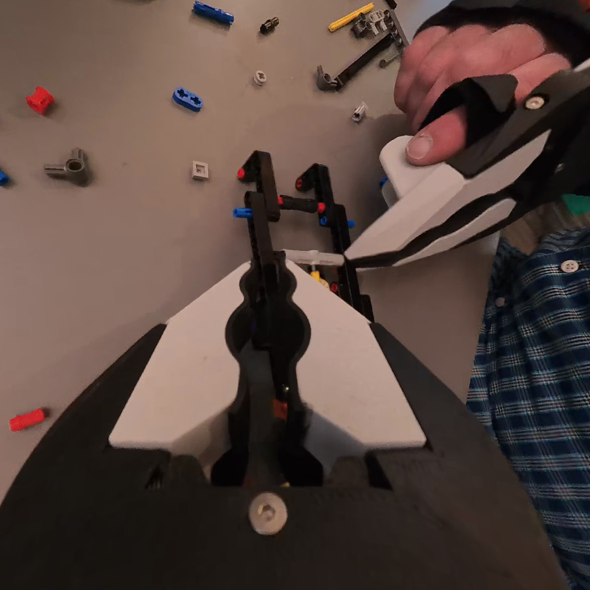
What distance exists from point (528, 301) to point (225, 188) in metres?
0.288

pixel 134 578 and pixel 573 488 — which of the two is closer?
pixel 134 578

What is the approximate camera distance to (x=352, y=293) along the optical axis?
177 millimetres

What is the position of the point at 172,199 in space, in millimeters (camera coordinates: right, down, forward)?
(-63, -49, 155)

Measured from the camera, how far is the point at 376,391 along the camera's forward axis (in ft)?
0.248

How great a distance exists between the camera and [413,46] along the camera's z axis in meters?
0.203

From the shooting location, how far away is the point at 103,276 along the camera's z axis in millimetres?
132

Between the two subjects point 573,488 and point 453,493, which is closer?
point 453,493

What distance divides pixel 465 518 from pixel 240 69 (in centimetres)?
23.2

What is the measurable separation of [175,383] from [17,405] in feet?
0.281

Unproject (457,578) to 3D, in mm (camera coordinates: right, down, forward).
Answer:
(22, 39, 45)

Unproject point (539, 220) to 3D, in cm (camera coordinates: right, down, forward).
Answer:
(159.4, -49.6, 221.1)

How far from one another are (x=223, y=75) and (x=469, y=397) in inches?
12.47

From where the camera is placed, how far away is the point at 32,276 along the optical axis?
11.7cm

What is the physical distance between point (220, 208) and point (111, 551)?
15.5cm

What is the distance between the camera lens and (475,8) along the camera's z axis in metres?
0.188

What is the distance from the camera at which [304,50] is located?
0.227 m

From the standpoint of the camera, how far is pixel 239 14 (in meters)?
0.197

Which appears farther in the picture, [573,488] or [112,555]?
[573,488]

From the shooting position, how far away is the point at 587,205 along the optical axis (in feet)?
7.781

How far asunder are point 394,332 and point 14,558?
0.228 meters
